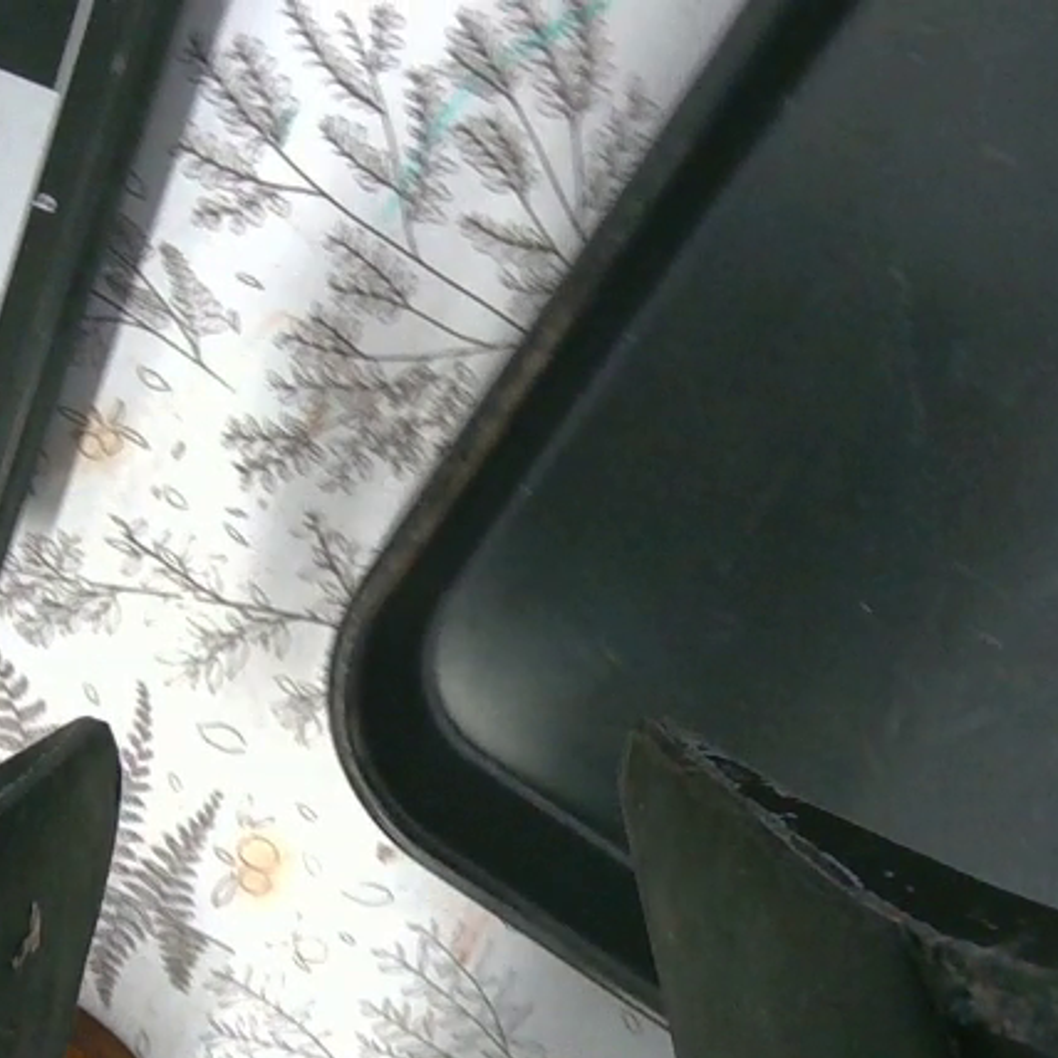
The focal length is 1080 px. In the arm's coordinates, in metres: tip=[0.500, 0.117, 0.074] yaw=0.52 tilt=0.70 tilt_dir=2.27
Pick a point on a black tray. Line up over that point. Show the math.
Black tray: at (915, 496)
Going straight down, the gripper lands at: (419, 641)
Gap right in the image ≈ 0.090 m
Gap up in the image ≈ 0.028 m
Image right, in the arm's axes = (cos(yaw), sin(yaw)) = (cos(0.52), sin(0.52)) = (0.868, 0.497)
Image up, in the arm's axes = (-sin(yaw), cos(yaw)) = (-0.497, 0.868)
Move = gap right × image right + gap up × image up = 0.090 × (0.868, 0.497) + 0.028 × (-0.497, 0.868) = (0.064, 0.069) m
New position = tip + move = (0.500, 0.117) + (0.064, 0.069) = (0.564, 0.186) m
Distance to move = √(0.064² + 0.069²) = 0.094 m
Lined up already (within 0.02 m)? 0.094 ≥ 0.02, so no
